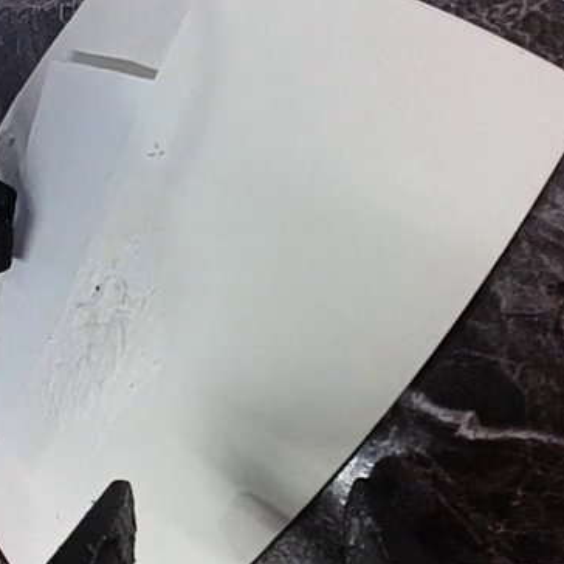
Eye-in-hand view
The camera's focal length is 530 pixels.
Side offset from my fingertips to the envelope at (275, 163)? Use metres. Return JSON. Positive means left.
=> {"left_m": -0.007}
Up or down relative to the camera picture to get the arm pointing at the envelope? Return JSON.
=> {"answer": "up"}
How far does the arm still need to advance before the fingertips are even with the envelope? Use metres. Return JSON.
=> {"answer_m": 0.045}
